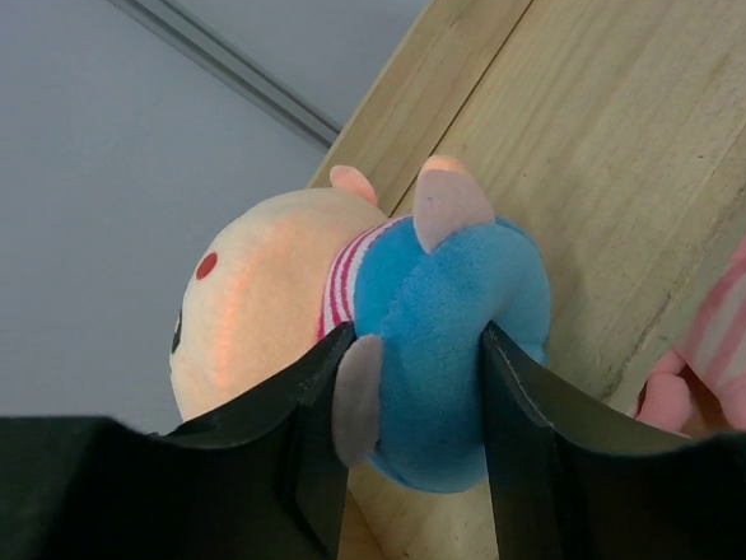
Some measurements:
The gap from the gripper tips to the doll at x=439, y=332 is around 3 centimetres.
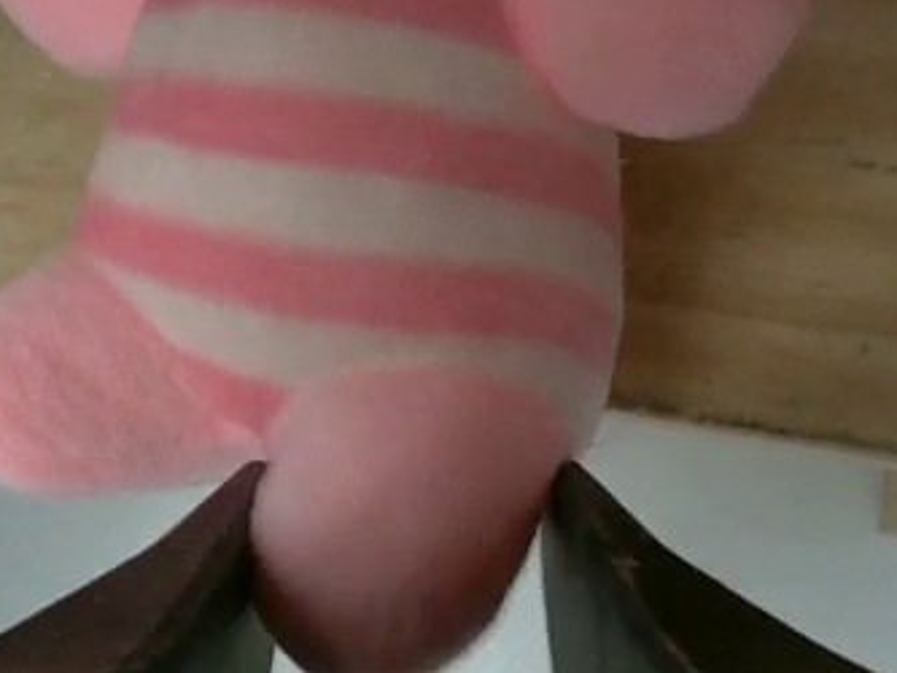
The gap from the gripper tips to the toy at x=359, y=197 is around 4 centimetres.
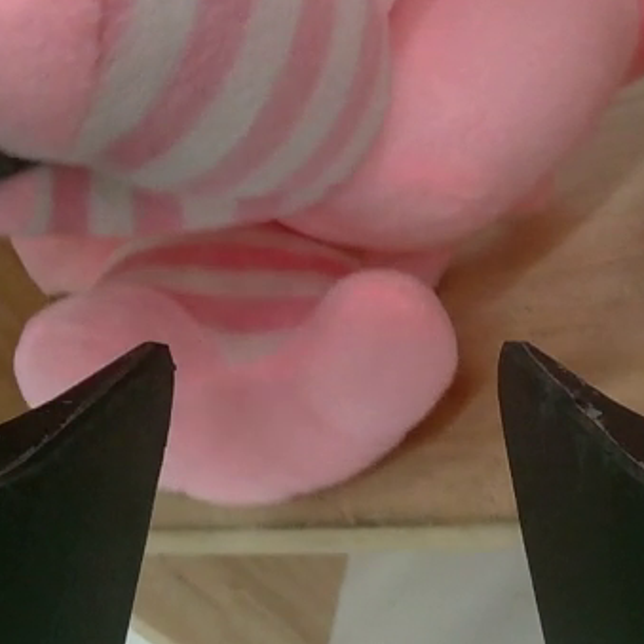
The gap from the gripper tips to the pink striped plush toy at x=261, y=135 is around 5 centimetres.
